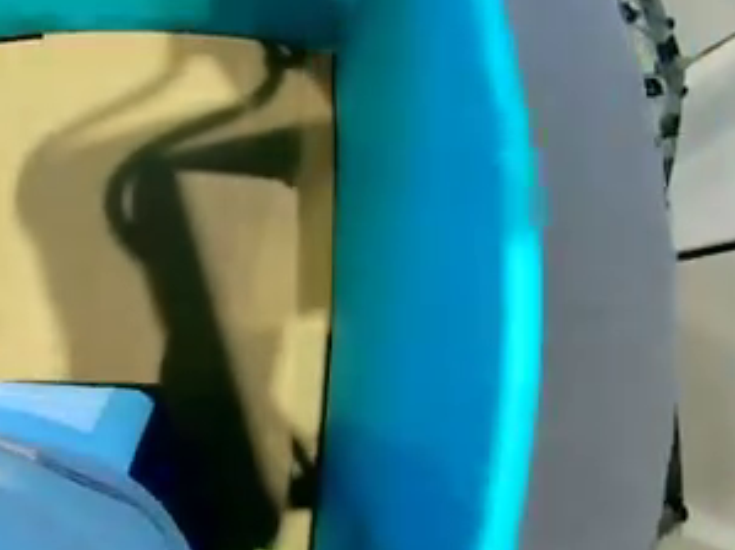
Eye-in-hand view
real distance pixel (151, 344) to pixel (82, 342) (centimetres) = 3.0
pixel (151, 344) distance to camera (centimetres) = 20.3
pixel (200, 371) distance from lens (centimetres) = 20.8
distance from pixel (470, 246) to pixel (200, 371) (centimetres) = 13.9
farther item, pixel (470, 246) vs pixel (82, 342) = pixel (82, 342)
